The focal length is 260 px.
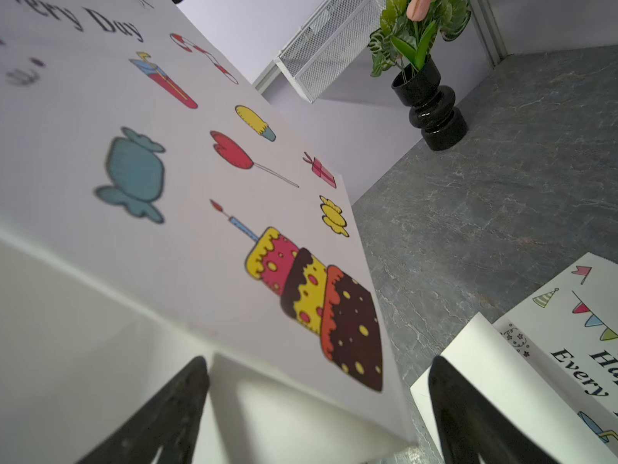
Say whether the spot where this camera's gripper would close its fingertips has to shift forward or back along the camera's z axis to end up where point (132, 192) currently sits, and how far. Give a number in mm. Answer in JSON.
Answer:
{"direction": "back", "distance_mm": 21}

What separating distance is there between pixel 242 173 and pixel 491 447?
0.402ft

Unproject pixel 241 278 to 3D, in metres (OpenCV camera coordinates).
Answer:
(-0.021, 0.013, 0.082)

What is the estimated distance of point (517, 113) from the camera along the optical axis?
19.91 inches

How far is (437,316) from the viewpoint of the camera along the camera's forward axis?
39.0 centimetres

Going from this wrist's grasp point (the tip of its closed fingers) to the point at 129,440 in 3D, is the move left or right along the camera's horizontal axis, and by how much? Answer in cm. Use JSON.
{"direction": "left", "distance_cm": 4.5}

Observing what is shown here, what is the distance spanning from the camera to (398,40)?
1.556 feet

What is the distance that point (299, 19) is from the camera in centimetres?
59.3

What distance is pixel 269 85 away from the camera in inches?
24.74

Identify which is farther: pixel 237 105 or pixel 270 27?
pixel 270 27

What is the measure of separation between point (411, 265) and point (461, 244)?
0.296 ft

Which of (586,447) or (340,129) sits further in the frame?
(340,129)

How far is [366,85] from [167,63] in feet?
2.028

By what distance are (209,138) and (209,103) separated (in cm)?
3.8

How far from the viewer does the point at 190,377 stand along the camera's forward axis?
0.283ft

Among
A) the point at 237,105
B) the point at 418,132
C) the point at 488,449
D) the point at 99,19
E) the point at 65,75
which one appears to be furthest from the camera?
the point at 418,132

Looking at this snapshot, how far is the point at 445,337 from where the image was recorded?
0.364 metres

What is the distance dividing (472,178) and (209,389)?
0.549m

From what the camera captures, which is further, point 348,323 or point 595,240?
point 595,240

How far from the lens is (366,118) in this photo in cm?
68.8

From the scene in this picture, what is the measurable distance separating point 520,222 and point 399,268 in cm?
19.8

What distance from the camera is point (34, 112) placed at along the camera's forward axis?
0.230 feet

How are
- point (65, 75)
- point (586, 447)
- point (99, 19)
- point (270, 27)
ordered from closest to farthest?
1. point (65, 75)
2. point (99, 19)
3. point (586, 447)
4. point (270, 27)

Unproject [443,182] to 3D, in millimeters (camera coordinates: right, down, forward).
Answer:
(287, -98, 542)

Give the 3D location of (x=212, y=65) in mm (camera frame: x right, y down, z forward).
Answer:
(-70, -114, 189)

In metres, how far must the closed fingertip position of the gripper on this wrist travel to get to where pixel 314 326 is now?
0.020

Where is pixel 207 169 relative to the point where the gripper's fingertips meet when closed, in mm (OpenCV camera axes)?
(-45, -72, 11)
